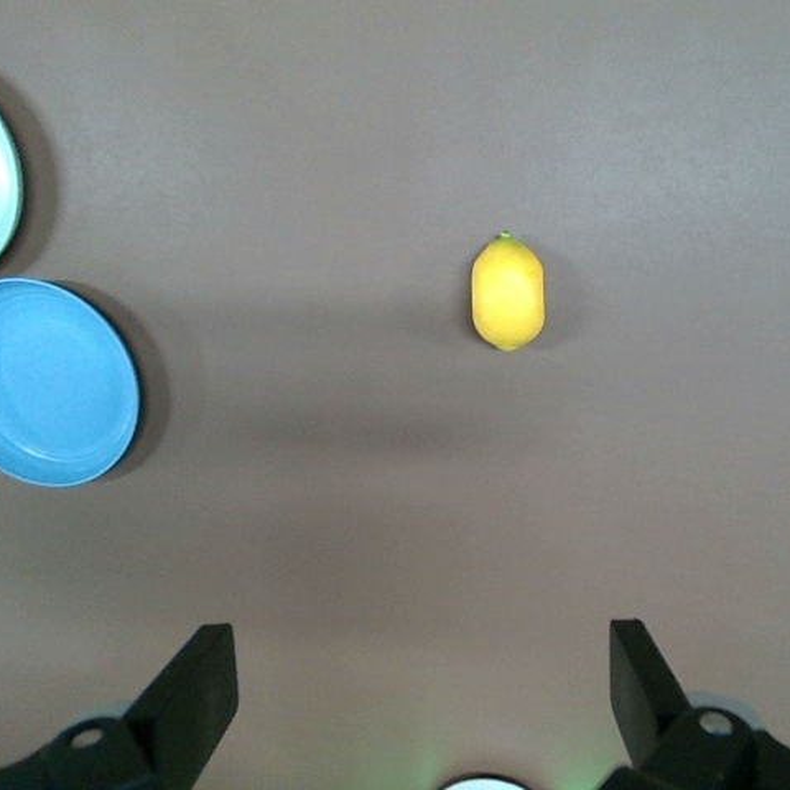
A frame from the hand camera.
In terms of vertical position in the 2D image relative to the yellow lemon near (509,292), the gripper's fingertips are further down.
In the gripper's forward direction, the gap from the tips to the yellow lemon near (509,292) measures 321 millimeters.
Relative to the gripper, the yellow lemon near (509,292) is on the right.
